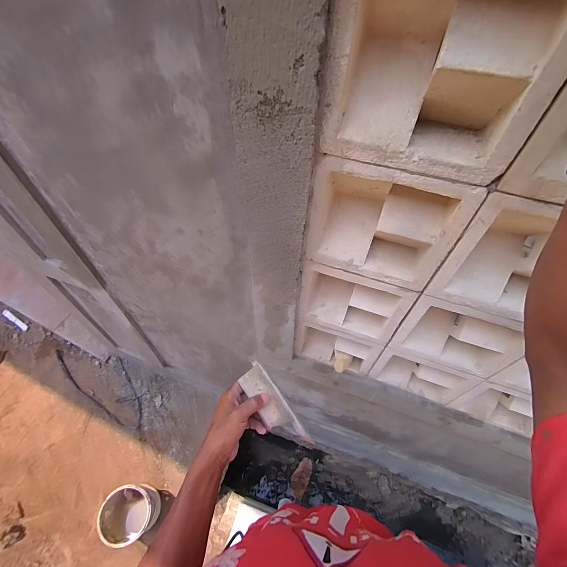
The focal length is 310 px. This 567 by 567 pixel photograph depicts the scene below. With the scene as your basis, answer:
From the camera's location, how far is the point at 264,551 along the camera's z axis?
10.69 inches

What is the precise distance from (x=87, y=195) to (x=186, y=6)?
0.432m

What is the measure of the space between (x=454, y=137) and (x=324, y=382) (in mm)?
698

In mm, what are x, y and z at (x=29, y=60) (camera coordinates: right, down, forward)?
(-339, -297, 410)

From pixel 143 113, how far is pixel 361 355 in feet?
2.056

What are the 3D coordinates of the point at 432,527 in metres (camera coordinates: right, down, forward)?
(0.728, 1.189, 1.498)

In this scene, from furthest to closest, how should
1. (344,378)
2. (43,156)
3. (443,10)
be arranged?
(344,378)
(43,156)
(443,10)

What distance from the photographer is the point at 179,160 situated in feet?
1.485

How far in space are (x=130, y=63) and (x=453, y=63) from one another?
35.0cm

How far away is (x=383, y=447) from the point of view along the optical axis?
1.211m

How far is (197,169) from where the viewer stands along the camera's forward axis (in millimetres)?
455

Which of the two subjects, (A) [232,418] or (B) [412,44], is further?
(A) [232,418]

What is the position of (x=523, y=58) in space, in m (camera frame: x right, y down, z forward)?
(0.202, -0.190, 0.259)

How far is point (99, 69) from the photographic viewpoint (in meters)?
0.383

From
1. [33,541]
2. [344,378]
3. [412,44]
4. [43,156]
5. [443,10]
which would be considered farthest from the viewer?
[33,541]

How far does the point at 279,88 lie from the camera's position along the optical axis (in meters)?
0.320

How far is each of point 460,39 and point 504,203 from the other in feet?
0.557

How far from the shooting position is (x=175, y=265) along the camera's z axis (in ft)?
2.234

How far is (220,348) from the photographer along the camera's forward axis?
99.9cm

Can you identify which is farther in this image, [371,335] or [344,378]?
[344,378]

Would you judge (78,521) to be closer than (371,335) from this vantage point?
No

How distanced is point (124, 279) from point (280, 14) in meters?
0.749

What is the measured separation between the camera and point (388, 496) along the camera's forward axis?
1.553m
